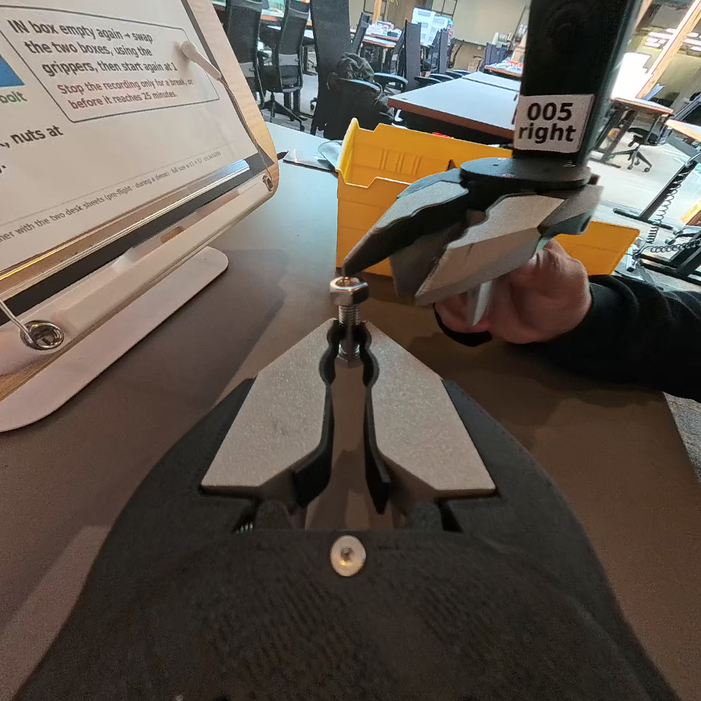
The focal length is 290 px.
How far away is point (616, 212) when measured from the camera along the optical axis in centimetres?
307.8

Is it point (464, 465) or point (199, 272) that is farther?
point (199, 272)

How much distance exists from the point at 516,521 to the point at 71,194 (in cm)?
20.9

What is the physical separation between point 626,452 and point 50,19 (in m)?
0.430

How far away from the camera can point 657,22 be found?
4800mm

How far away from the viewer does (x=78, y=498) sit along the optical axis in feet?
0.512

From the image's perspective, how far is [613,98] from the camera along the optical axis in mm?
3950

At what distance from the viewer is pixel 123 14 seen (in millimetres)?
166

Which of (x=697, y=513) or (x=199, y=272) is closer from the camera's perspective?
(x=697, y=513)

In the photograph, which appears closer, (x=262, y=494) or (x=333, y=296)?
(x=262, y=494)

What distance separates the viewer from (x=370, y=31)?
4625 millimetres

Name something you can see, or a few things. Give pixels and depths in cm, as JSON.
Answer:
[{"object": "bolt", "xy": [347, 333], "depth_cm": 13.4}]

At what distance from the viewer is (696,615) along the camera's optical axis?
0.532 feet

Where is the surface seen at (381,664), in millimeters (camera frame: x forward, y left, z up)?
(39, -4, -42)

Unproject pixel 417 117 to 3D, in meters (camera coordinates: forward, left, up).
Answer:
(1.575, -0.357, 1.248)

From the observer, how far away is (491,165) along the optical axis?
186mm

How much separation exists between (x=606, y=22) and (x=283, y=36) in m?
3.788
